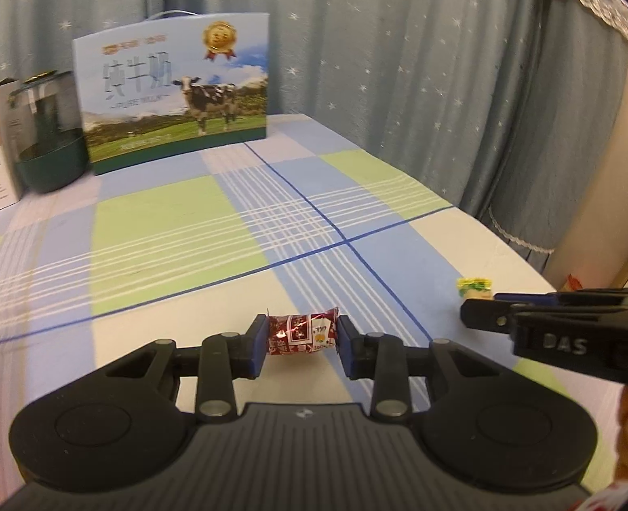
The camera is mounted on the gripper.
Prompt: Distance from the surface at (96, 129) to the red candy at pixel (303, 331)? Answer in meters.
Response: I get 0.385 metres.

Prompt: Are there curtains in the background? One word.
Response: Yes

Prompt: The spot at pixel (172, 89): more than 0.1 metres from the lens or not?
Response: yes

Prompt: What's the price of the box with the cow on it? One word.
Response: Unknown

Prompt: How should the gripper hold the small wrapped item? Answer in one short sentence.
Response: Grip it gently so that the wrapper and its contents aren't crushed.

